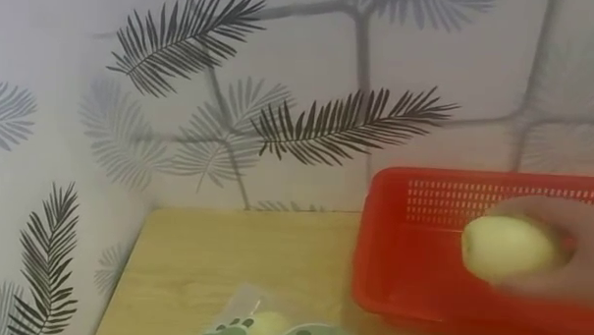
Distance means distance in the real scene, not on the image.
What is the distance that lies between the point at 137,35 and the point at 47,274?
358 millimetres

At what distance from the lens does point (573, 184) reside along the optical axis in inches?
29.21

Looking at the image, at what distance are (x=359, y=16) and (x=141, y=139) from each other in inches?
15.13

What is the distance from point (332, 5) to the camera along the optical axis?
0.594 meters

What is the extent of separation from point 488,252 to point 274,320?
0.286m

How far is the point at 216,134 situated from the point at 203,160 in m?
0.066

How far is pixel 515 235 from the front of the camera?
1.567 feet

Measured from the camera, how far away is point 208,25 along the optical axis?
61.2cm

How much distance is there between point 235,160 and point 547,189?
0.437 m

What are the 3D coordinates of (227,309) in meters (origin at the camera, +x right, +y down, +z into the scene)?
(-0.100, 0.228, 0.718)

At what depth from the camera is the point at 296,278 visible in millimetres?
759

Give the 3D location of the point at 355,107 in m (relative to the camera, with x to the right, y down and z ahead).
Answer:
(0.074, -0.087, 0.700)

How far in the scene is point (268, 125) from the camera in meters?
0.727

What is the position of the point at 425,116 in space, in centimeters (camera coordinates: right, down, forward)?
(16.5, -7.3, 70.9)

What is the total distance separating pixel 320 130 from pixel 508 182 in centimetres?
26.6

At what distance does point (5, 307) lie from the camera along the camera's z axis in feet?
1.627

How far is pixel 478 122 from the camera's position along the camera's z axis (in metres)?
0.724

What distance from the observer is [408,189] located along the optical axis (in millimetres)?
779
